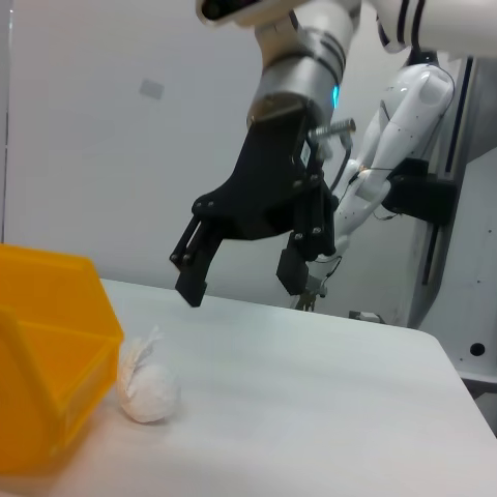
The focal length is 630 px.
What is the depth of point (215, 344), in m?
0.686
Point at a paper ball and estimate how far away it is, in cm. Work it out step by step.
Location: (147, 388)
Edge pixels: (117, 388), (168, 369)
Apparent size = sqrt((168 - 117)**2 + (388 - 369)**2) = 54 px
Real size ~ 4.2 cm
Distance from the camera = focal length * real size / apparent size = 630 * 4.2 / 54 = 49.0 cm
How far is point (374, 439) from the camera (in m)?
0.521
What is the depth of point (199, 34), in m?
0.824
